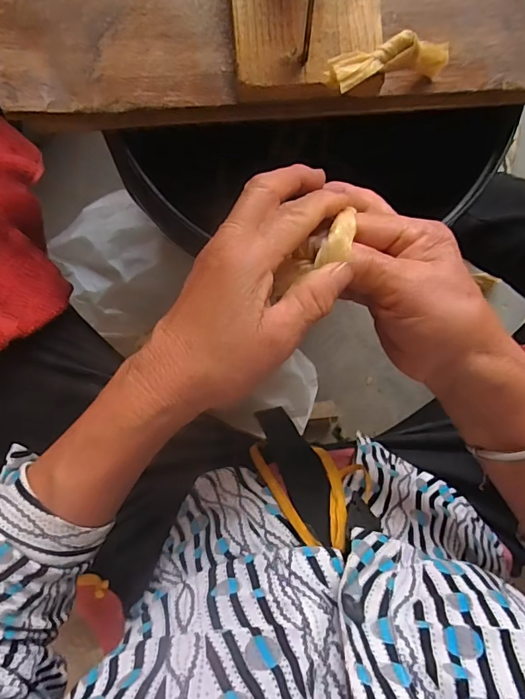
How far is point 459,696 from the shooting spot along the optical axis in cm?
17.6

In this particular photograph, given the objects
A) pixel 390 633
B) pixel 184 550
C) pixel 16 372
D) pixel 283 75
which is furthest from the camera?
pixel 16 372

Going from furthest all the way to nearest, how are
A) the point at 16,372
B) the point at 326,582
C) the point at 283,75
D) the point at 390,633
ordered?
the point at 16,372
the point at 283,75
the point at 326,582
the point at 390,633

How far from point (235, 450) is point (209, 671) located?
23.3cm

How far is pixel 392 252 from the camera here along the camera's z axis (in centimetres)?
26.5

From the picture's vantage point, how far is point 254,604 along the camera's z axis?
22.9 cm

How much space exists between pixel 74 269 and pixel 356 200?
40.1cm

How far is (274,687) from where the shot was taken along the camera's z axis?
0.19m

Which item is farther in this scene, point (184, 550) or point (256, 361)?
point (184, 550)

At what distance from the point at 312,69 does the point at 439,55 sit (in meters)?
0.08

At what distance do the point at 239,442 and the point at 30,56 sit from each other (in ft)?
1.05

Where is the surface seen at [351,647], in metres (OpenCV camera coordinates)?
(0.036, 0.120, 0.189)

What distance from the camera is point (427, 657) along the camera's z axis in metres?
0.20

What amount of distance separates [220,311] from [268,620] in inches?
5.76

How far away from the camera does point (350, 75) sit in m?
0.27

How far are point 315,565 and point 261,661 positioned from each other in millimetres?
55

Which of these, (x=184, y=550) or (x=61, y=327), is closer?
(x=184, y=550)

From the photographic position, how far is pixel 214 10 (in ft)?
0.96

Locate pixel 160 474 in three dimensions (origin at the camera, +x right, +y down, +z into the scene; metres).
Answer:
(-0.088, 0.108, 0.405)

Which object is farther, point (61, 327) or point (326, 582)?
point (61, 327)

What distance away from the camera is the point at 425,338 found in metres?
0.24

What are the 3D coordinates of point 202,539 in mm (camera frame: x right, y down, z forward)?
(-41, 132, 324)

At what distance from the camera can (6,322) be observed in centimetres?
32.1
